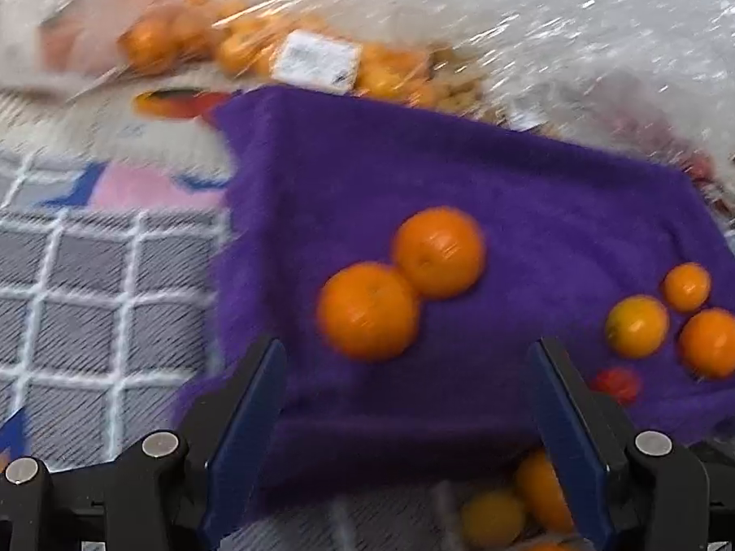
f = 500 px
The orange at (367, 312) and the purple towel at (584, 227): which one is nearer to the camera? The orange
Before I do anything, I need to know how wide the orange at (367, 312) is. 41 millimeters
Distance of the orange at (367, 312) relative to the purple towel at (584, 227)? 186 millimeters
